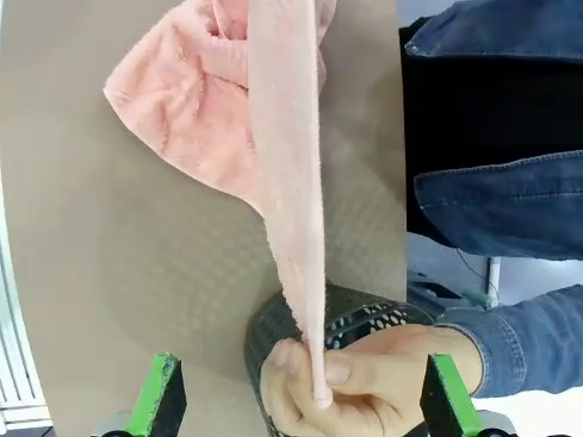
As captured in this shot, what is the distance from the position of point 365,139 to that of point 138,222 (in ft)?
1.161

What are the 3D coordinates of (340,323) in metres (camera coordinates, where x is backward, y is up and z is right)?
(-0.432, -0.107, 0.050)

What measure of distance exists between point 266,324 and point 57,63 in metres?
0.440

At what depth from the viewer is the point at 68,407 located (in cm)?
52.3

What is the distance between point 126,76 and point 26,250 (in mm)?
259

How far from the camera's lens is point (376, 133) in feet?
2.161

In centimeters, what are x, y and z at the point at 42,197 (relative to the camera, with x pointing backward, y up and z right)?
(-49.3, 3.3, -32.0)

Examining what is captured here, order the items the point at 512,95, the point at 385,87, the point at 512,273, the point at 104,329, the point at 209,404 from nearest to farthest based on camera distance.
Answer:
the point at 512,95 → the point at 104,329 → the point at 209,404 → the point at 385,87 → the point at 512,273

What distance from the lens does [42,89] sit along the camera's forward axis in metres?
0.479

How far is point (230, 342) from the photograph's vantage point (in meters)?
0.605

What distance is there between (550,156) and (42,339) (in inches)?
27.16

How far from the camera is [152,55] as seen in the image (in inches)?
20.02

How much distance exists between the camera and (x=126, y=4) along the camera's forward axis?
1.658 ft

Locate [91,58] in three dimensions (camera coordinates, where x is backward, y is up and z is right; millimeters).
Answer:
(-498, 213, -259)

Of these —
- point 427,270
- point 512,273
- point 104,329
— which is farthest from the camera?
point 512,273

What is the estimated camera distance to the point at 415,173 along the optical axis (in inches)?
27.03

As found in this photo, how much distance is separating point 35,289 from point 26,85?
0.271 meters

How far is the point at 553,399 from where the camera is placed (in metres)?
0.936

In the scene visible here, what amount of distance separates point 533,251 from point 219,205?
436 mm

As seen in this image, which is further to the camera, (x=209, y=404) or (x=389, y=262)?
(x=389, y=262)

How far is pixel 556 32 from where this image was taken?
1.314 feet

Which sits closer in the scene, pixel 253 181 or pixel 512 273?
pixel 253 181

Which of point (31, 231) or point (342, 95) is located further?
point (342, 95)
